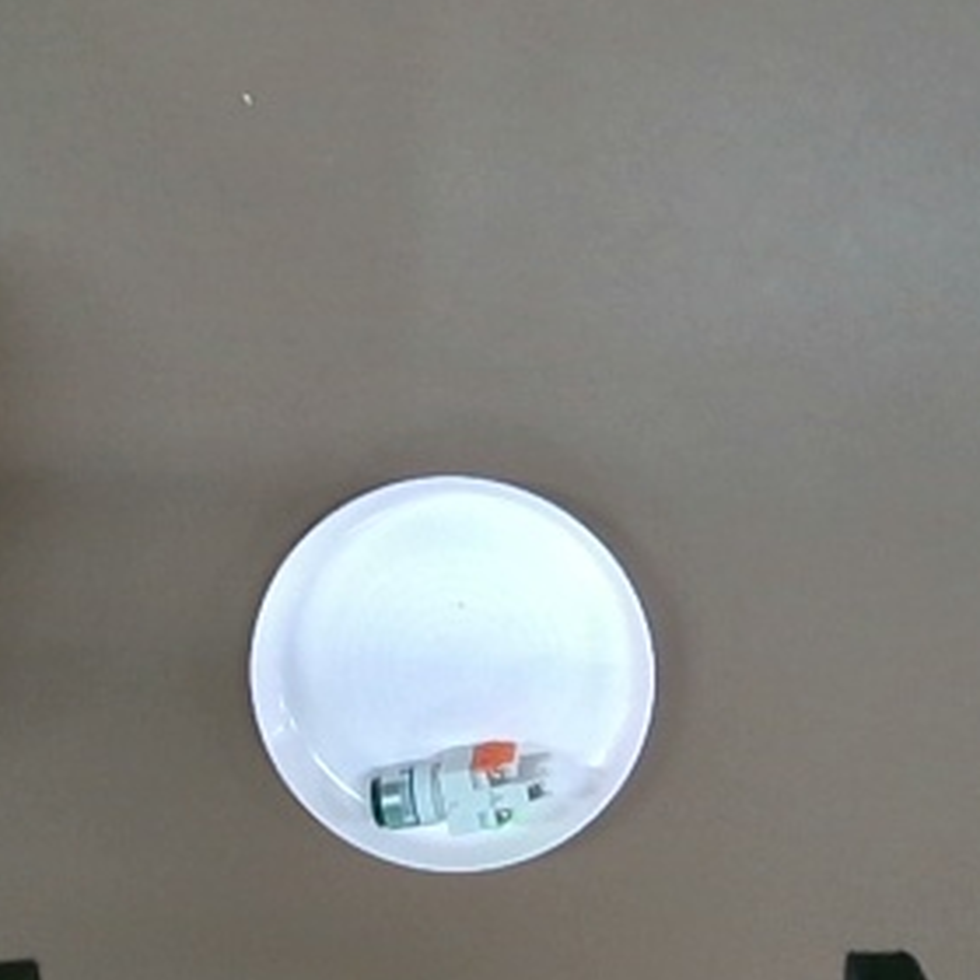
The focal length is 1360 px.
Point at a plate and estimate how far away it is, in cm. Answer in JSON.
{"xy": [446, 614], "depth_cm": 63.2}
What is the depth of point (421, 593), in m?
0.631
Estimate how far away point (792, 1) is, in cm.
59.9
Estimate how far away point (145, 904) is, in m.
0.658
